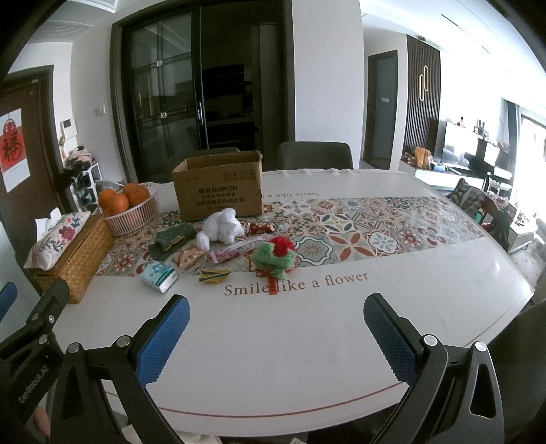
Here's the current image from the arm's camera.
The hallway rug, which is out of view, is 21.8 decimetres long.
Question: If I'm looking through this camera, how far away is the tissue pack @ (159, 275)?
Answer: about 35.7 centimeters

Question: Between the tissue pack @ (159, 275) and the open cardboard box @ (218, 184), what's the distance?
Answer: about 26.5 centimeters

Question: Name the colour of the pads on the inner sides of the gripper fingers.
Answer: The pads on the gripper fingers are blue.

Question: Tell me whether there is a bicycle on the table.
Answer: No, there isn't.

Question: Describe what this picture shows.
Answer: A robot's two black-and-blue grippers reach over a white dining table holding a cardboard box, a basket of orange fruit, soft toys and other small items, in a home interior.

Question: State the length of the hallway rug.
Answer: The hallway rug is 21.8 decimetres long.

